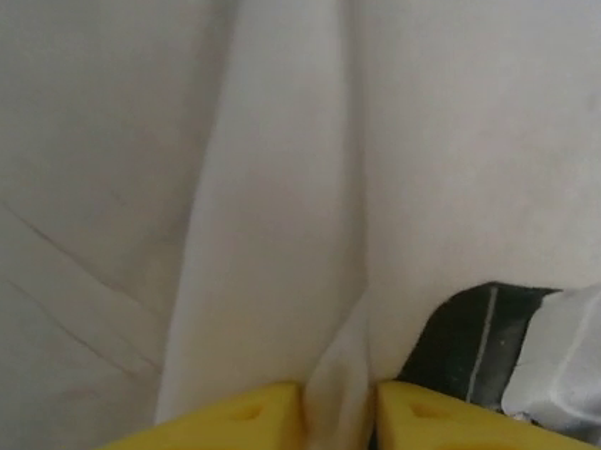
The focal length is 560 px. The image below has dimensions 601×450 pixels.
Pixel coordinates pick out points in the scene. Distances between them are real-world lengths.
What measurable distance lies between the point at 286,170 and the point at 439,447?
42mm

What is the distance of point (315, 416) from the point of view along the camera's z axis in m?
0.092

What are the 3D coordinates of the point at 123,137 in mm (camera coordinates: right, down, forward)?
(-23, -11, 73)

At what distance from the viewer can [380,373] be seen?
0.091m

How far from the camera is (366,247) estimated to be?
0.087m

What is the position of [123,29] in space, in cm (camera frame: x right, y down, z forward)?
(-2.1, -2.4, 6.7)

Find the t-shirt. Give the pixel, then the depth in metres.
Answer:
[311, 141], 0.080 metres

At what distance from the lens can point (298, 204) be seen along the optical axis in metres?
0.083

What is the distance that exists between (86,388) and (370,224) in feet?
0.159

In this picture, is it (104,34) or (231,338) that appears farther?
(231,338)

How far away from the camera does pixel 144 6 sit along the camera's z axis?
67mm

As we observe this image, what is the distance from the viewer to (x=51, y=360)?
0.082 m

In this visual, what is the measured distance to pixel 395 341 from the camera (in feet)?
0.295

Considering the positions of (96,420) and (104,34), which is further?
(96,420)

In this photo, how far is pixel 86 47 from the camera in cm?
6.7

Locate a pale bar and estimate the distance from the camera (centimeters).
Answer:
[567, 348], 9.1 centimeters

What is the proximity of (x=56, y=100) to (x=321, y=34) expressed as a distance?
3.5cm

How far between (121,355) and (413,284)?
0.149 feet
